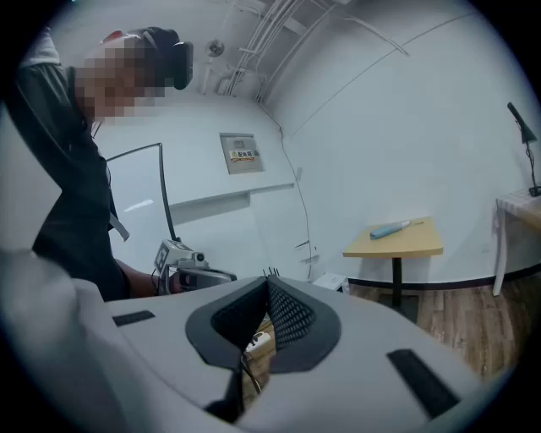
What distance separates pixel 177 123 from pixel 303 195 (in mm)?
1793

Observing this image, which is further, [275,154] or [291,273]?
[275,154]

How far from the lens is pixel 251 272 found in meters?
1.283

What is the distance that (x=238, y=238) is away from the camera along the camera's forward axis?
1.290m

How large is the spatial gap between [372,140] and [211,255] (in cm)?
183.9

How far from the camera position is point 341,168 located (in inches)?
47.06

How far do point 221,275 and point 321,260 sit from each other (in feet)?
5.810

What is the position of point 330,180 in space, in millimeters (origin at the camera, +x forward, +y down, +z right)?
(1347, -395, 671)

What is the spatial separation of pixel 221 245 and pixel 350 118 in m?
1.790

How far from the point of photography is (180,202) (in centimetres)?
97.6

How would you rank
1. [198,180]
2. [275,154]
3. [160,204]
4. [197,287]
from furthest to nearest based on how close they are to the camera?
1. [275,154]
2. [198,180]
3. [160,204]
4. [197,287]

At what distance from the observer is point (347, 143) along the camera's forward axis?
3.500ft

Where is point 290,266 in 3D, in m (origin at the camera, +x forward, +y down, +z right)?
(1.432, 0.604, 0.229)

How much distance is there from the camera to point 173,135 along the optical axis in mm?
1010

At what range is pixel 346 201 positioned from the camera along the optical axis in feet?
4.096

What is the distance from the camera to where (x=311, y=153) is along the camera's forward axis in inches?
56.71

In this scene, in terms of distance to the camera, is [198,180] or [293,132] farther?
[293,132]
